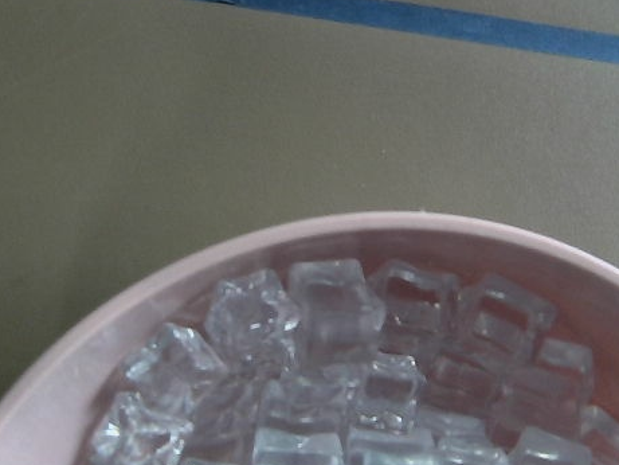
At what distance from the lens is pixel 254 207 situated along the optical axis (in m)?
0.226

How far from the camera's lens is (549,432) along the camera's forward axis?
17.7cm

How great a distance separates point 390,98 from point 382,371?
9.9cm

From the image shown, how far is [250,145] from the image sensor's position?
0.734 feet

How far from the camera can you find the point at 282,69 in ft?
0.728

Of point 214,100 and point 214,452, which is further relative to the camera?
point 214,100

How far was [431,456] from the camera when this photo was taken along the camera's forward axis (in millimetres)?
172

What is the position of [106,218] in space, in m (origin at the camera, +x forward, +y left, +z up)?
(0.226, 0.072, 0.005)

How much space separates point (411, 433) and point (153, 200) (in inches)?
4.69

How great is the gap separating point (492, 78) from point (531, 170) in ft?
0.119

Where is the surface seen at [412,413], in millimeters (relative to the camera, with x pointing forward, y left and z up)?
(178, -30, -52)

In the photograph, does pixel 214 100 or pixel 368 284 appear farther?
pixel 214 100

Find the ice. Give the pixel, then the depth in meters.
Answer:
(356, 438), 0.173 meters

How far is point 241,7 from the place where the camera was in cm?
22.1

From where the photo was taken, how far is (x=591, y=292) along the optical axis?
0.459 ft

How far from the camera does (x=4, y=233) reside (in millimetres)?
227

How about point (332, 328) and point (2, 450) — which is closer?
point (2, 450)
